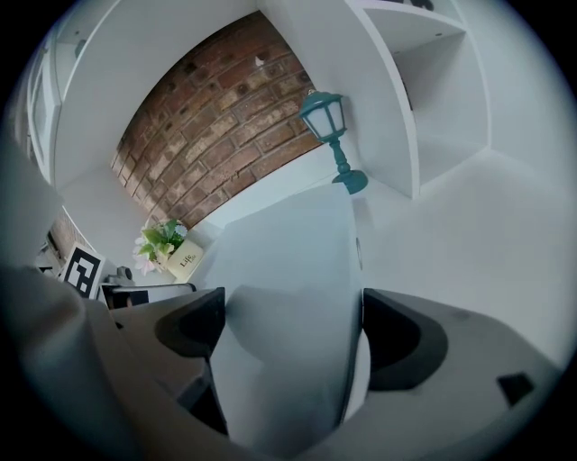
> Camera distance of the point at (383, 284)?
Looking through the camera, the point at (383, 284) is about 117 mm away.
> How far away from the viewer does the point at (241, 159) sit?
The z-distance from the camera to the point at (241, 159) is 397 mm.
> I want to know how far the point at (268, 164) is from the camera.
The point at (268, 164) has a depth from the camera of 413 mm.
